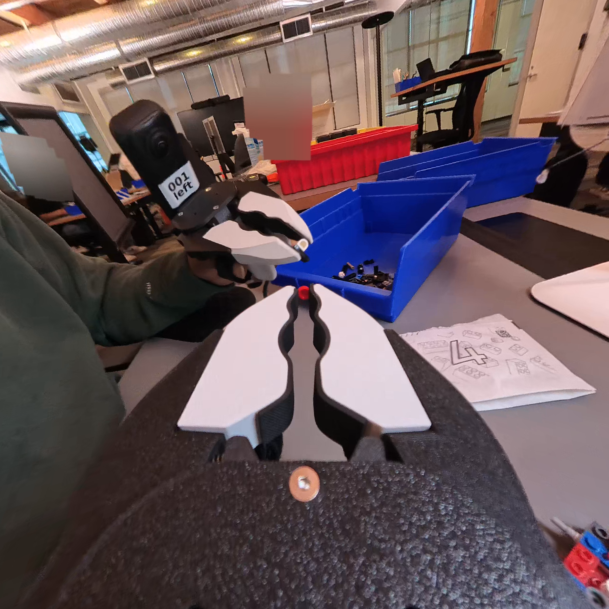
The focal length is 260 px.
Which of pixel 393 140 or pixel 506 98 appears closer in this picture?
pixel 393 140

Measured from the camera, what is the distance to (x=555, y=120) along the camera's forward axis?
1.49 metres

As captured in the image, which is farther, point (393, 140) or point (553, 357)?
point (393, 140)

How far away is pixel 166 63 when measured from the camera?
4998 millimetres

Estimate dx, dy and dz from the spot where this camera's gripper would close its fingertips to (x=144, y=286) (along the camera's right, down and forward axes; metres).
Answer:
(-0.225, -0.017, 0.216)

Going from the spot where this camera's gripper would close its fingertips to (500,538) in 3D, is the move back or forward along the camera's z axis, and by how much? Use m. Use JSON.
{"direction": "back", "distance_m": 0.101}

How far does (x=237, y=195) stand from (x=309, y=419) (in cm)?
22.2

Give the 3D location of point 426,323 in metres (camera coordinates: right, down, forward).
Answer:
(0.144, 0.022, 0.302)

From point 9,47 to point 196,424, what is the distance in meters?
6.59

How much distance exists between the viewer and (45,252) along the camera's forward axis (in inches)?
12.31

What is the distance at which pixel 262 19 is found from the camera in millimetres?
4197

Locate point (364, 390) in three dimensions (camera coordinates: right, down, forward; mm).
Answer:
(17, 25, 72)

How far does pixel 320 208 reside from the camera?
1.507 feet

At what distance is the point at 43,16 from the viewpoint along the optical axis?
141.16 inches

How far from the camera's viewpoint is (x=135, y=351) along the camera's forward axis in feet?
1.44

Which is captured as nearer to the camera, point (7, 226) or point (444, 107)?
point (7, 226)

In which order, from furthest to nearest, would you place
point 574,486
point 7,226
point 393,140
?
1. point 393,140
2. point 7,226
3. point 574,486

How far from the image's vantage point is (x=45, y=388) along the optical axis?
0.759 ft

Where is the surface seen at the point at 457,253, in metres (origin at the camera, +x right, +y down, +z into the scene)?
(0.252, -0.084, 0.419)

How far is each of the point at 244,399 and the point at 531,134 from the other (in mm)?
6148

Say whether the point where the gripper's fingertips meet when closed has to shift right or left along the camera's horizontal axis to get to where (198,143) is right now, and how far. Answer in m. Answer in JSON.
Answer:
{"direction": "left", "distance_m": 2.000}

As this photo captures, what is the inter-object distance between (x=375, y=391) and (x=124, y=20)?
19.799 feet

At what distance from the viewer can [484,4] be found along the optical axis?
2963 mm

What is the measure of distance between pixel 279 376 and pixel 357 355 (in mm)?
27

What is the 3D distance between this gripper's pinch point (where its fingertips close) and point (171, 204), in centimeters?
18.8

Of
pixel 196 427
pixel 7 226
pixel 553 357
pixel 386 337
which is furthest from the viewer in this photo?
pixel 7 226

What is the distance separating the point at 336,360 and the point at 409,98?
13.128 feet
